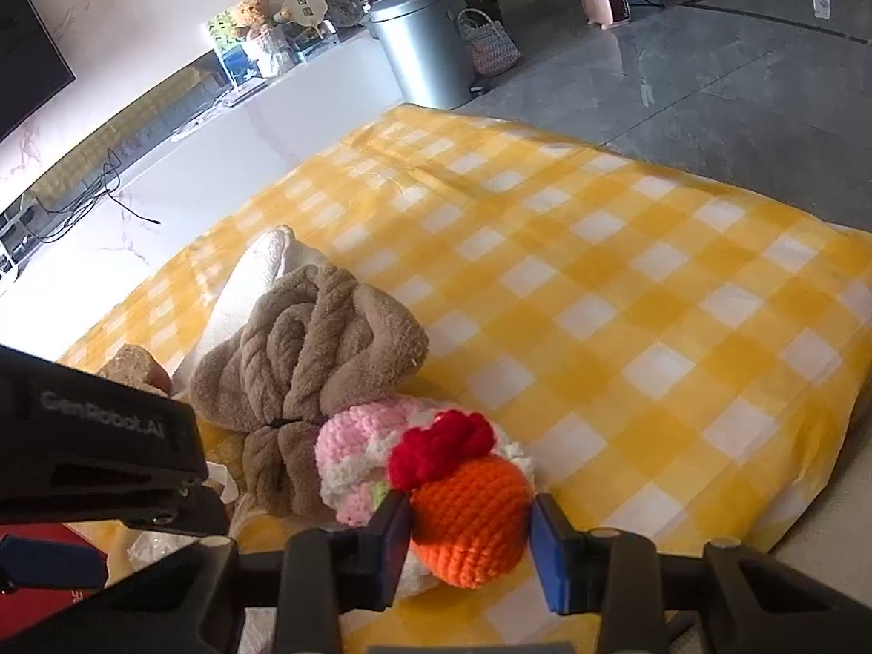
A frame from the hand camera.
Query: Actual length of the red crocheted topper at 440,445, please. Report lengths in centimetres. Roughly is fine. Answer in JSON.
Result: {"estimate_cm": 3}
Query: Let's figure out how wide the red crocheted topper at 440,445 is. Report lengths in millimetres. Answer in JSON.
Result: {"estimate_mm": 14}
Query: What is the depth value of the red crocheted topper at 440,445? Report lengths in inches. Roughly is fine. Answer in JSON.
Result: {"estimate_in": 5}
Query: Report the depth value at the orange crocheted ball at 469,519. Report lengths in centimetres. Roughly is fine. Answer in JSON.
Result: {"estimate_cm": 13}
